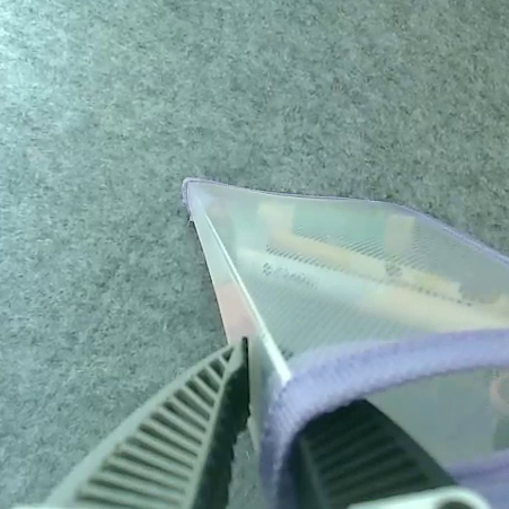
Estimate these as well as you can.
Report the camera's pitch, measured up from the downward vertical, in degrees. around 21 deg
